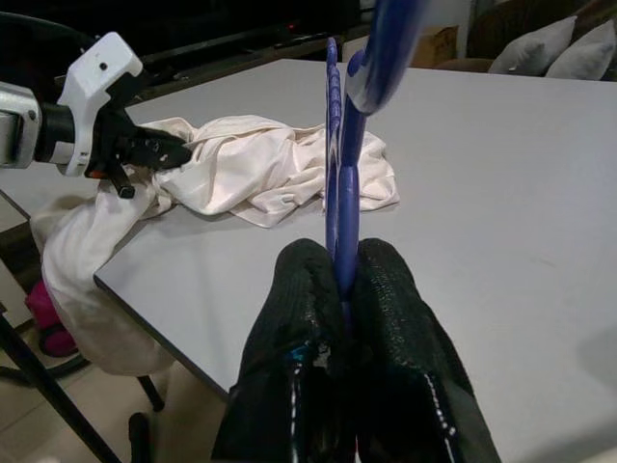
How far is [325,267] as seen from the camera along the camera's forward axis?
0.250 feet

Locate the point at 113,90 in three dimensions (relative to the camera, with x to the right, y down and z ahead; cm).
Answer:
(-14.9, -11.1, 30.4)

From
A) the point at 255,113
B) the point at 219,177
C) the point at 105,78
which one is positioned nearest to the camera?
the point at 105,78

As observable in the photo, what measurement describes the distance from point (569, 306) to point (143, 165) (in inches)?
14.08

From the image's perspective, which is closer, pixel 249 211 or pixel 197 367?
pixel 197 367

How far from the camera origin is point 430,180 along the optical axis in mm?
389

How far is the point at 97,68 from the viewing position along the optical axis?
11.83 inches

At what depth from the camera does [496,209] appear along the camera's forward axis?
33.6 cm

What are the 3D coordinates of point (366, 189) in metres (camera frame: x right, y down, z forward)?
(0.058, -0.039, 0.358)

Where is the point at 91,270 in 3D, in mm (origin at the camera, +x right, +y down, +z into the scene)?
(-182, 33, 335)

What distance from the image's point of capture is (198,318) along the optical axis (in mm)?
273

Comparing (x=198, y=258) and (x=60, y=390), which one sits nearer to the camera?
(x=198, y=258)

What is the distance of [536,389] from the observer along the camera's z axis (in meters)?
0.197

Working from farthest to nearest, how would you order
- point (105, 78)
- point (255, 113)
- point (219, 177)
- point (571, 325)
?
1. point (255, 113)
2. point (219, 177)
3. point (105, 78)
4. point (571, 325)

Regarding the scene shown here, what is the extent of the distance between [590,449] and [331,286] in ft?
0.585

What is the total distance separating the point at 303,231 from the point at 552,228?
20.2cm

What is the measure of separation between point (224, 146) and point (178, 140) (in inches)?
1.74

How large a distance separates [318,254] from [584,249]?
28.6 centimetres

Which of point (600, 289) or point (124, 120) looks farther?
point (124, 120)

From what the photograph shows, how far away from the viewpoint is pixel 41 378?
62.0 cm

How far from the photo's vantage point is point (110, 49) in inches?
11.86

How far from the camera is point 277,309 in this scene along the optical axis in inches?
2.64
